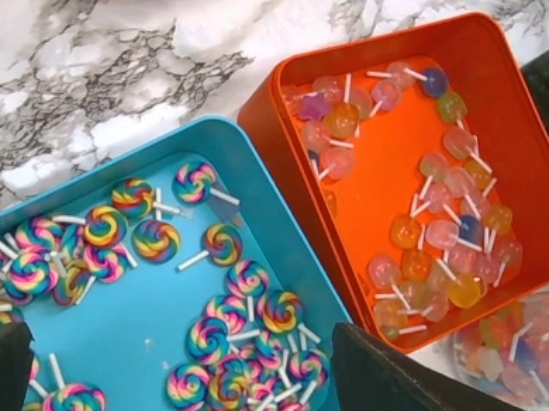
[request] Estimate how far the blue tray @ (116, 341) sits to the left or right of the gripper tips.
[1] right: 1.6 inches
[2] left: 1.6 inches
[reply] [2]
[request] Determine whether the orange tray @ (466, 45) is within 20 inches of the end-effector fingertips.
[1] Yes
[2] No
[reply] [1]
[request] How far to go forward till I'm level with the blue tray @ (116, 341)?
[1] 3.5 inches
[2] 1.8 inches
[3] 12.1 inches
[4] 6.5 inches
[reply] [1]
